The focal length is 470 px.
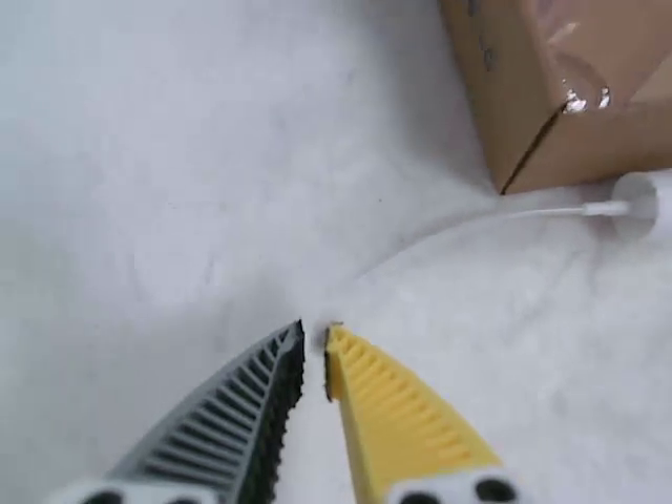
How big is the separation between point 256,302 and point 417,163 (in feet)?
0.27

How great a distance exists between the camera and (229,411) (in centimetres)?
9.9

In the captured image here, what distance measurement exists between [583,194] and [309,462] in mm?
140

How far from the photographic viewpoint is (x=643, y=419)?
155 mm

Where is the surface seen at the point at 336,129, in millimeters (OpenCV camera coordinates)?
(0, -51, 193)

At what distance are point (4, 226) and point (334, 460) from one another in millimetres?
151

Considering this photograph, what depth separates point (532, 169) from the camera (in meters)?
0.16

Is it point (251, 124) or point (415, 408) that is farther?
point (251, 124)

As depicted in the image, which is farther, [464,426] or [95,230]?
[95,230]

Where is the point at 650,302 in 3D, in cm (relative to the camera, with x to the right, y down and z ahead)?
(11.0, 1.7, 16.7)

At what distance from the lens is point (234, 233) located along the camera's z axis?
177 millimetres

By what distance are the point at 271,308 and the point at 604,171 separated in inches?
5.19

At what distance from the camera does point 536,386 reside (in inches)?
6.31

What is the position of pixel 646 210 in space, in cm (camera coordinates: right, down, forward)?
(10.4, -1.5, 16.1)

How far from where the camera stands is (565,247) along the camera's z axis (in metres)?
0.17

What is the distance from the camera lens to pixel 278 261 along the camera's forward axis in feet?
0.58

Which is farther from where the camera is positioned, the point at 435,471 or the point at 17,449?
the point at 17,449

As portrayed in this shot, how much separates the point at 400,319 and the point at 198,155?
0.10 m

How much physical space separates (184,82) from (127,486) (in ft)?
0.55

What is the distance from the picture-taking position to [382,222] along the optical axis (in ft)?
0.59

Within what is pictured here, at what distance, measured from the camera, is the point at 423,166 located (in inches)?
7.33
